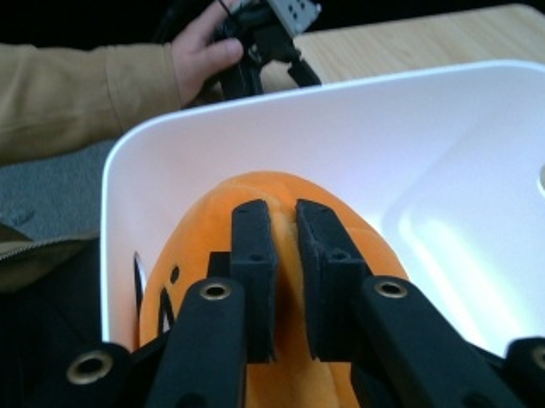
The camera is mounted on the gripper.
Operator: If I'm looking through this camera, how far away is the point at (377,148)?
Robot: Roughly 25.2 centimetres
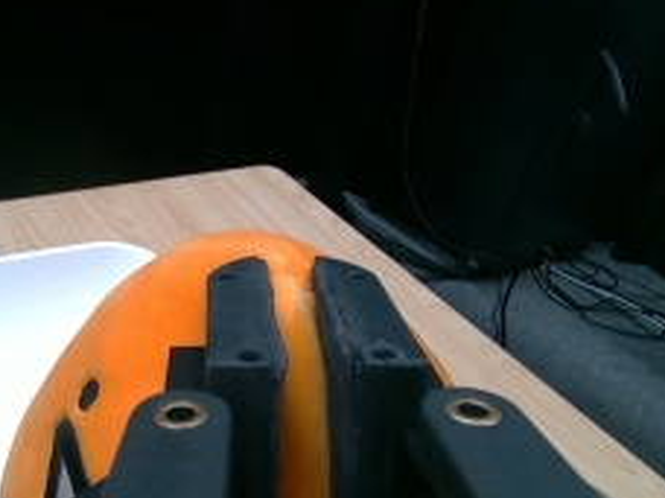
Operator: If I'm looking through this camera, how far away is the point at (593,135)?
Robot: Roughly 185.6 centimetres
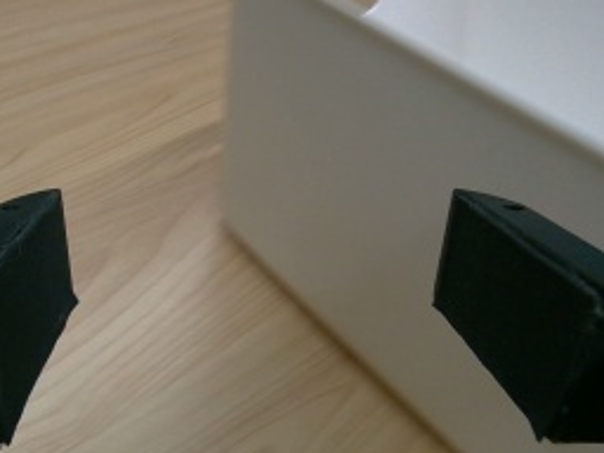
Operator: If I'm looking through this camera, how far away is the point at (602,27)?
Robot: Roughly 27.3 centimetres
